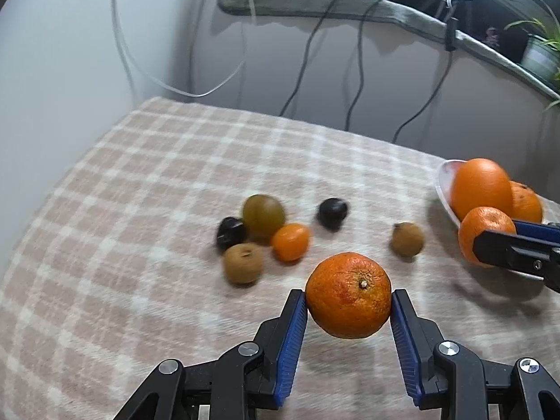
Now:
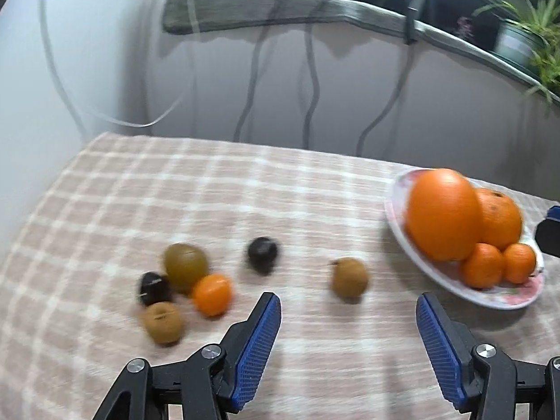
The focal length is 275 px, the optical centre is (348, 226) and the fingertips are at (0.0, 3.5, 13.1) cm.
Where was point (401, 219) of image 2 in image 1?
[448, 196]
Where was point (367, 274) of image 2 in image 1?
[423, 238]
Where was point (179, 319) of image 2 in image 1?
[259, 261]
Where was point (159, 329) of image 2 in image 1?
[243, 266]
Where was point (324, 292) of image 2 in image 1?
[385, 250]
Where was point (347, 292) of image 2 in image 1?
[406, 251]
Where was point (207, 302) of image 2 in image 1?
[286, 248]
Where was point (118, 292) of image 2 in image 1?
[189, 236]
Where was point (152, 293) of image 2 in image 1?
[232, 236]
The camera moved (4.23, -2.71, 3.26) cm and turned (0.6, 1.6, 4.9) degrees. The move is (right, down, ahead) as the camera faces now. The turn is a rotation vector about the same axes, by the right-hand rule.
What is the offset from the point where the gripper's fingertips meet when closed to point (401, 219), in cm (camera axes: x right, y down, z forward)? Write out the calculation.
Same point in image 1: (448, 196)
Lens distortion: too large to triangulate
Depth ~ 22.5 cm
Right of the camera = (x - centre x) * depth / focal length = (401 - 348) * 22.5 / 275 = 4.3 cm
Down from the camera = (y - centre y) * depth / focal length = (219 - 226) * 22.5 / 275 = -0.6 cm
Offset = (right, down, depth) - fingertips = (4.3, -0.6, 22.5) - (0.0, 3.5, 13.1) = (4.3, -4.1, 9.4) cm
If I closed now, would that point be between the fingertips? no
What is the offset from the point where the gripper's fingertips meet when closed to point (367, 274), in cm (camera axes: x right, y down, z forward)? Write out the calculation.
Same point in image 1: (423, 238)
Lens distortion: small
Without the rotation = (423, 238) rotated by (-0.6, -1.6, -4.9) degrees = (416, 235)
Disparity in x = 416 - 367 = 49 px
Pixels from centre = 416 - 348 = 68 px
Depth = (focal length * move right - pixels from centre * move ahead) / disparity = (275 * 4.23 - 68 * 3.26) / 49 = (1163.25 - 221.68) / 49 = 941.57 / 49 = 19.2 cm
Right of the camera = (x - centre x) * depth / focal length = (367 - 348) * 19.2 / 275 = 1.3 cm
Down from the camera = (y - centre y) * depth / focal length = (274 - 226) * 19.2 / 275 = 3.4 cm
Offset = (right, down, depth) - fingertips = (1.3, 3.4, 19.2) - (0.0, 3.5, 13.1) = (1.3, -0.1, 6.1) cm
If I closed now, would that point be between the fingertips? no
